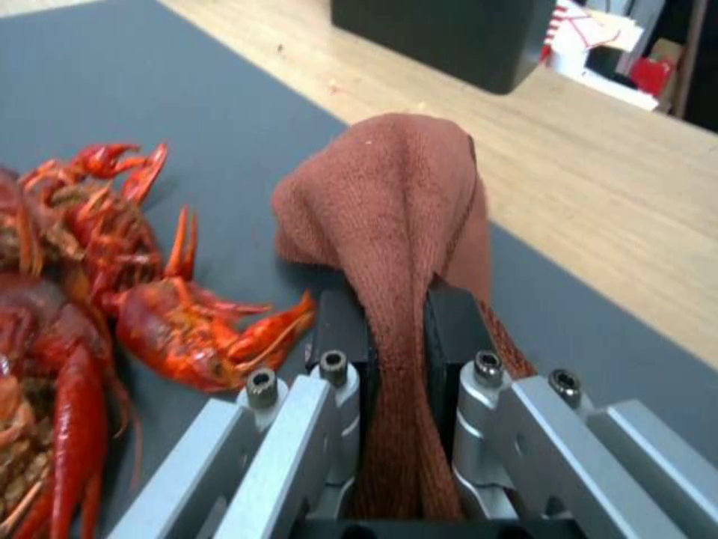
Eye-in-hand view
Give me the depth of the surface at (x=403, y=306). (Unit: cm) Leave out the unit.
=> 10.8
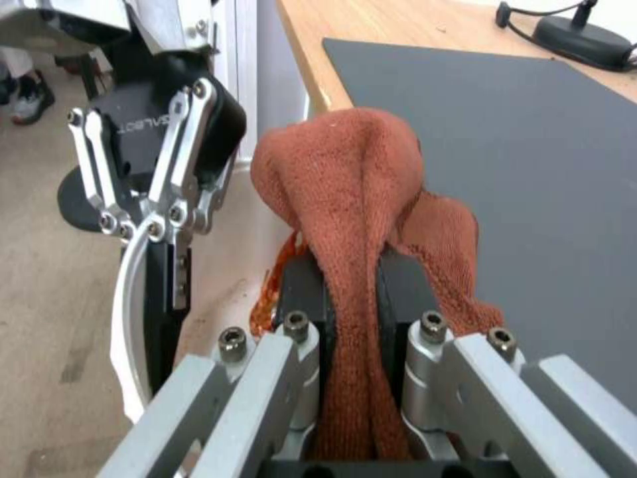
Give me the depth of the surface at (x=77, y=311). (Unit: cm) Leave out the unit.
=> 99.7
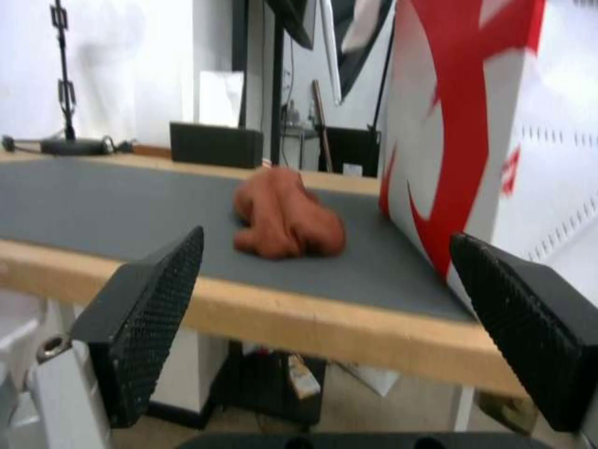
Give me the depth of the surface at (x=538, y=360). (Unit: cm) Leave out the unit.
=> 8.1
